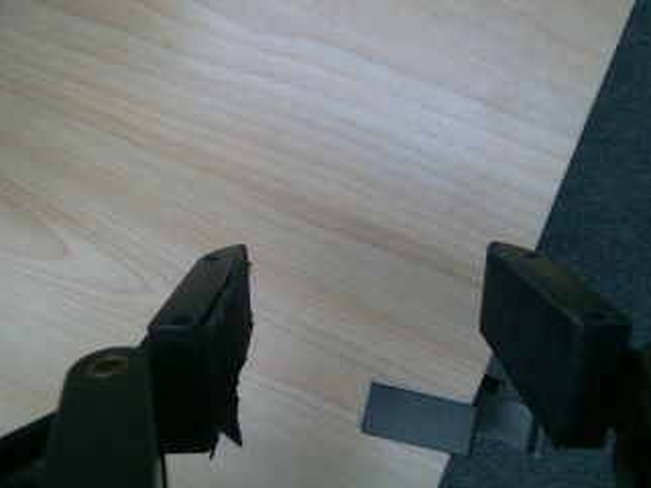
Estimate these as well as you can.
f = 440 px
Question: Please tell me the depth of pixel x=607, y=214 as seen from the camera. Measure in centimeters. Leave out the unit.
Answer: 89.0

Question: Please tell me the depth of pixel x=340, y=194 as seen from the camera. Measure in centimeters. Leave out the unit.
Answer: 18.7

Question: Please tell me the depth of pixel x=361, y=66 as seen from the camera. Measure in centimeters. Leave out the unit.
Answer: 19.1

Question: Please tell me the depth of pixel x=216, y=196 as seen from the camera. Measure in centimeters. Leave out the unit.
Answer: 18.9

